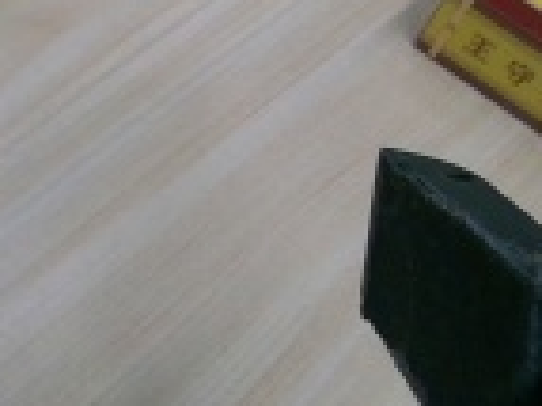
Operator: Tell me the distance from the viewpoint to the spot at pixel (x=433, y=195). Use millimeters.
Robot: 92 millimeters
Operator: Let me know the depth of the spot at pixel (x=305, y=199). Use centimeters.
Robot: 19.6 centimeters
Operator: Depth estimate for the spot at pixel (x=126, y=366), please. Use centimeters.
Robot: 16.0 centimeters
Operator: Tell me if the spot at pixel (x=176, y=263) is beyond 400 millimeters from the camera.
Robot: no
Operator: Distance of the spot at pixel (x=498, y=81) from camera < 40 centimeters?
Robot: yes
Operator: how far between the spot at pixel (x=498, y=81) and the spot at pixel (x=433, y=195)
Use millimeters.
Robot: 144 millimeters
